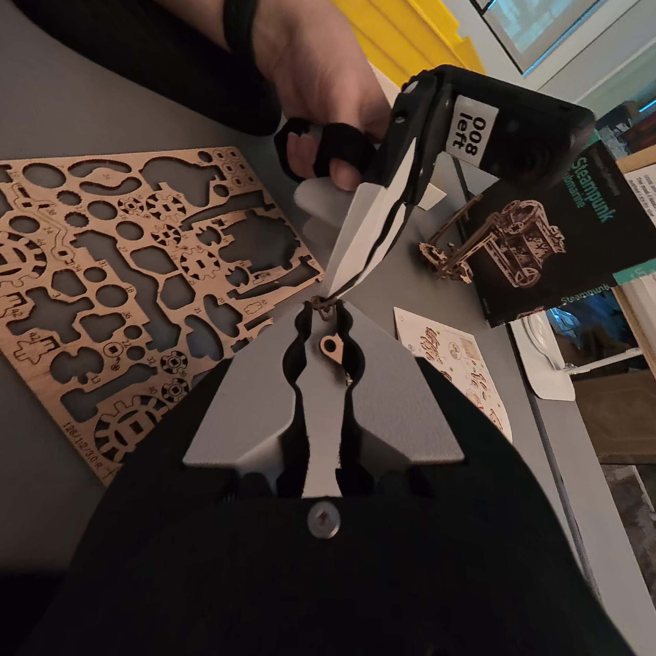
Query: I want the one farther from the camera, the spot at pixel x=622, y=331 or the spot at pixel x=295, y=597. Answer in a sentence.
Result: The spot at pixel x=622, y=331 lies farther out.
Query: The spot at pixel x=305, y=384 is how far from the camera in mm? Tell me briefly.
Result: Around 192 mm.
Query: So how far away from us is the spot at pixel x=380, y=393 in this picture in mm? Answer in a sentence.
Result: That's 82 mm.
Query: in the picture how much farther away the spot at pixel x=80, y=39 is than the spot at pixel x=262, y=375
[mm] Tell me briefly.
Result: Estimated 89 mm.
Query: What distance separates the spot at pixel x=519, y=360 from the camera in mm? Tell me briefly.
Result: 398 mm from the camera.
